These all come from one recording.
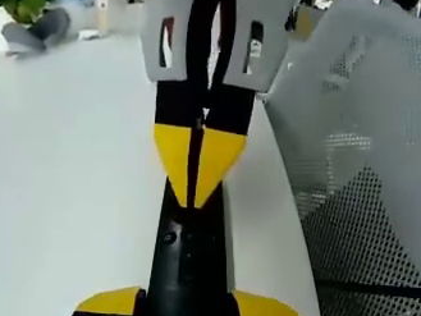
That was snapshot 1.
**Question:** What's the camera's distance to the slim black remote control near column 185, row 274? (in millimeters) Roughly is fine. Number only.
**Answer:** 134

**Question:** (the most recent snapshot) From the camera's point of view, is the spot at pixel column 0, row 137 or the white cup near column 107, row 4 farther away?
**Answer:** white cup near column 107, row 4

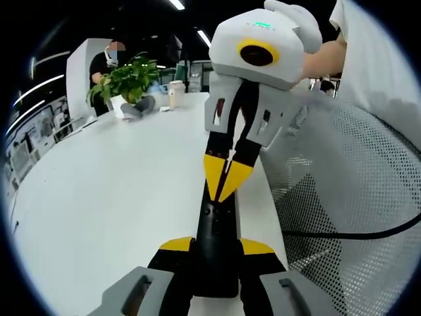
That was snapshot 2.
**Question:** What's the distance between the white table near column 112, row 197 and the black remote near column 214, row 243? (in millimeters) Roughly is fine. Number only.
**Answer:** 167

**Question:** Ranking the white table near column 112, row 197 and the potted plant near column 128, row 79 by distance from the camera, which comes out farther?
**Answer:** potted plant

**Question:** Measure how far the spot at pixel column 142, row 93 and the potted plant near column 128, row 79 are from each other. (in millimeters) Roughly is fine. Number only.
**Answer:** 110

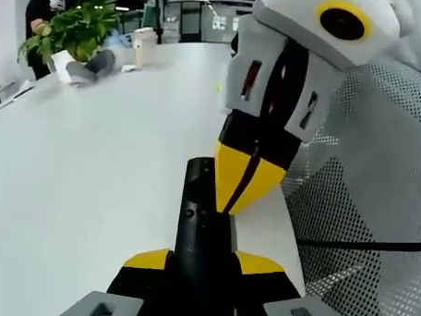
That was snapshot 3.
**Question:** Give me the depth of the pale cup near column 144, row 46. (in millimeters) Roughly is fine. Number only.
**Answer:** 524

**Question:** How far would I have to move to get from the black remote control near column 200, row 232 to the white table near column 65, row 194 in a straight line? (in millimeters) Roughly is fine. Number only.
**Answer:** 154

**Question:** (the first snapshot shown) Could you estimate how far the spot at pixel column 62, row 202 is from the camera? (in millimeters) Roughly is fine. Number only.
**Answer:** 171

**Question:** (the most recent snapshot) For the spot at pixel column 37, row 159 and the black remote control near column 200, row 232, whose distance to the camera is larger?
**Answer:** spot at pixel column 37, row 159

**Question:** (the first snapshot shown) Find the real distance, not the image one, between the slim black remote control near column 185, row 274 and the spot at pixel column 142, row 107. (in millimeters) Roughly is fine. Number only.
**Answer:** 204

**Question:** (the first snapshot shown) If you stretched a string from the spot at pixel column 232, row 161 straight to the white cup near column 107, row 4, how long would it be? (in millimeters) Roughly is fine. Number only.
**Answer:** 561

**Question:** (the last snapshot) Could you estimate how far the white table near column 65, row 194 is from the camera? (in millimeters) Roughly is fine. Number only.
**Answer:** 164

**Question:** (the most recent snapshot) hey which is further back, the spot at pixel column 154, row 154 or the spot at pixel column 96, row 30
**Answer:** spot at pixel column 96, row 30

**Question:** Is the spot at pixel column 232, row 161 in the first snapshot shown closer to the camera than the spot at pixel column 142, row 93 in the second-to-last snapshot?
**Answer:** yep

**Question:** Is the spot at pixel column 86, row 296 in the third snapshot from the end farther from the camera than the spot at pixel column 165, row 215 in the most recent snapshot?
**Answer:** nope

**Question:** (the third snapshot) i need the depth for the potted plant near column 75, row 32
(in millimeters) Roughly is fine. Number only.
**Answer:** 395

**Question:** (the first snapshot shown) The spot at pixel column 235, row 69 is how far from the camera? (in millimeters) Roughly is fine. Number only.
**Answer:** 131

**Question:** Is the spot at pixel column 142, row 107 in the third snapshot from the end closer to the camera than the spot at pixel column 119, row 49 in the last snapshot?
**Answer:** yep

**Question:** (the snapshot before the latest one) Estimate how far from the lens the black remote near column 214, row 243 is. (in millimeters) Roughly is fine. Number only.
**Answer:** 120

